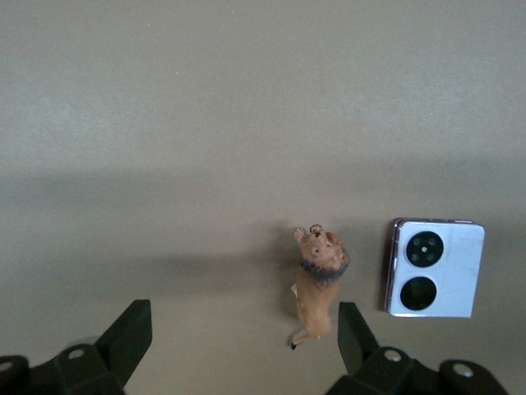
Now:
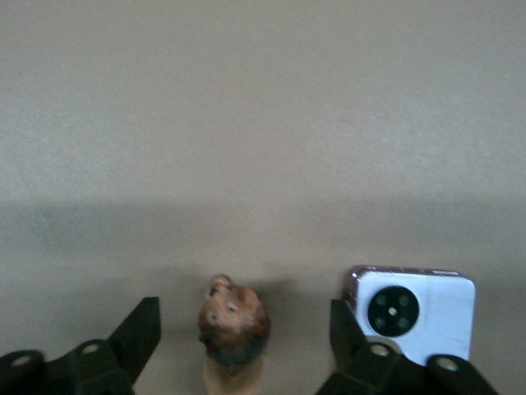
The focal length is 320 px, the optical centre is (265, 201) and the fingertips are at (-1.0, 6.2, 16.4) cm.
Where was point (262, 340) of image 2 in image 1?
[345, 266]
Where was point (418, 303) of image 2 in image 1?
[443, 243]
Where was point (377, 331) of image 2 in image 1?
[413, 263]
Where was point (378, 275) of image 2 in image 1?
[414, 224]
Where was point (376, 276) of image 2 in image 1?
[412, 225]
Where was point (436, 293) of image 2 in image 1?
[456, 236]
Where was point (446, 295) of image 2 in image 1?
[463, 237]
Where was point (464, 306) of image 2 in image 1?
[476, 244]
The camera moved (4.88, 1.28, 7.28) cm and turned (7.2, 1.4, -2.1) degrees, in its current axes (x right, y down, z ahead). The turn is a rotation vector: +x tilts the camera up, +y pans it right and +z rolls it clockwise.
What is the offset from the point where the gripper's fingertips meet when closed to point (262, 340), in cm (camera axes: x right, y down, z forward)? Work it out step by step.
Match in image 1: (345, 266)
Lens distortion: small
Without the rotation = (345, 266) rotated by (-7.2, -1.4, 2.1) degrees = (336, 312)
Shift in x = 336 − 262 = 74 px
Pixels from centre = 336 − 265 = 71 px
Depth = (focal length × move right − pixels from centre × move ahead) / shift = (320 × 4.88 − 71 × 7.28) / 74 = (1561.6 − 516.88) / 74 = 1044.72 / 74 = 14.1 cm
Right of the camera = (x − centre x) × depth / focal length = (262 − 265) × 14.1 / 320 = -0.1 cm
Down from the camera = (y − centre y) × depth / focal length = (340 − 201) × 14.1 / 320 = 6.1 cm
From the fingertips = (right, down, depth) − fingertips = (-0.1, 6.1, 14.1) − (-1.0, 6.2, 16.4) = (0.9, -0.1, -2.3) cm
Between the fingers? yes
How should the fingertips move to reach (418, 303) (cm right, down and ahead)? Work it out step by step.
Match in image 1: (443, 243)
Lens distortion: small
Without the rotation = (443, 243) rotated by (-7.2, -1.4, 2.1) degrees = (435, 290)
Shift in x = 435 − 418 = 17 px
Pixels from centre = 435 − 265 = 170 px
Depth = (focal length × move right − pixels from centre × move ahead) / shift = (320 × 4.88 − 170 × 7.28) / 17 = (1561.6 − 1237.6) / 17 = 324 / 17 = 19.1 cm
Right of the camera ≈ 9.2 cm
Down from the camera ≈ 6.2 cm
From the fingertips = (right, down, depth) − fingertips = (9.2, 6.2, 19.1) − (-1.0, 6.2, 16.4) = (10.2, 0.0, 2.7) cm
Between the fingers? no
